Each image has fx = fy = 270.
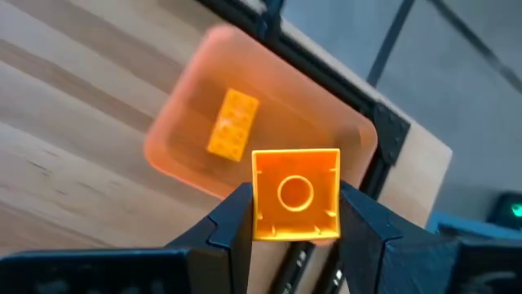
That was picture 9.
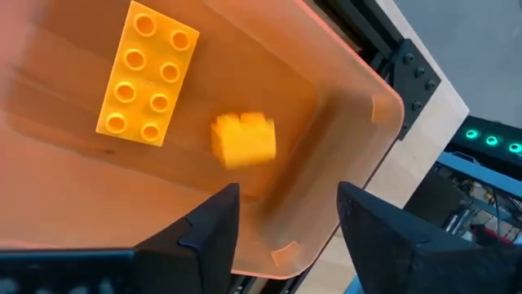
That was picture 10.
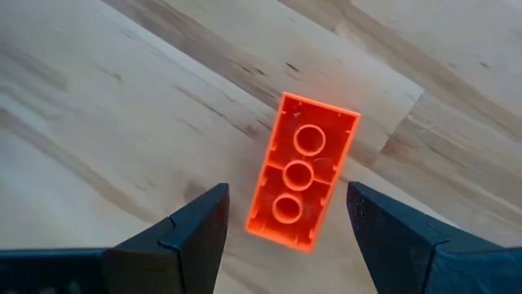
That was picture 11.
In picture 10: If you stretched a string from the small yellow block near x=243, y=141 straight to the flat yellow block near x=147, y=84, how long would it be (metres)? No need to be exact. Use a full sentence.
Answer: From the small yellow block near x=243, y=141 to the flat yellow block near x=147, y=84 it is 0.06 meters.
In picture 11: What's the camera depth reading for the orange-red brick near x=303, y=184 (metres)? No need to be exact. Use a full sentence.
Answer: The camera is separated from the orange-red brick near x=303, y=184 by 0.11 meters.
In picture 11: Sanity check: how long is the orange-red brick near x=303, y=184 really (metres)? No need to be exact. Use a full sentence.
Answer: The physical length of the orange-red brick near x=303, y=184 comes to roughly 0.06 meters.
